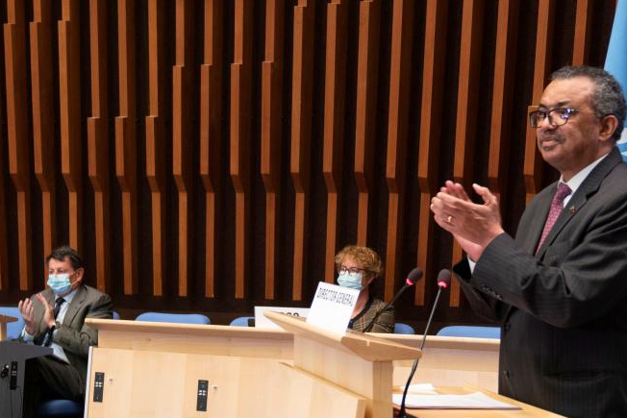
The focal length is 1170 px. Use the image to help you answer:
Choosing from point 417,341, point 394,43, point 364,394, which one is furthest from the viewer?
point 394,43

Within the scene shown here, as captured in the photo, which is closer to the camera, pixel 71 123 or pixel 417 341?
pixel 417 341

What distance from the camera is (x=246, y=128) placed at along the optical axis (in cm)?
632

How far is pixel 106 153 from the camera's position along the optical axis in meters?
6.55

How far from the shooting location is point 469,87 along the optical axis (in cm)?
595

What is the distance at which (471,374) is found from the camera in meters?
4.45

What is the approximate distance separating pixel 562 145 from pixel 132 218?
14.3ft

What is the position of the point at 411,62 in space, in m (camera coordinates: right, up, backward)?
(0.51, 0.76, -6.12)

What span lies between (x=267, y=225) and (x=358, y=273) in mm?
1245

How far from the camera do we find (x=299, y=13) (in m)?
6.08

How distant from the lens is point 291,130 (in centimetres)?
626

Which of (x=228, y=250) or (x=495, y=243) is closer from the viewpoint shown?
(x=495, y=243)

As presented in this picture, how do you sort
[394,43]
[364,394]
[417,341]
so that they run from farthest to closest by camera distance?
[394,43]
[417,341]
[364,394]

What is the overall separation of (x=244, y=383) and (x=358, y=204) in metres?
2.01

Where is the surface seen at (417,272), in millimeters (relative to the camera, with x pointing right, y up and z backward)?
(200, -122, -2300)

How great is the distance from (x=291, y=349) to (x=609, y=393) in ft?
7.43

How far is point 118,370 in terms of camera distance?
470 cm

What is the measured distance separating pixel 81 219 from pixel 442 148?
2.10m

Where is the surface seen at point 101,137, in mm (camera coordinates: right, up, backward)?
(-1193, 398, -6511)

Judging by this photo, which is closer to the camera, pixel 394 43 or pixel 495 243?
pixel 495 243

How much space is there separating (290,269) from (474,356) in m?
2.21

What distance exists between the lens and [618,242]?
2344mm

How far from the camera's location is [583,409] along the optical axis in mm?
2389
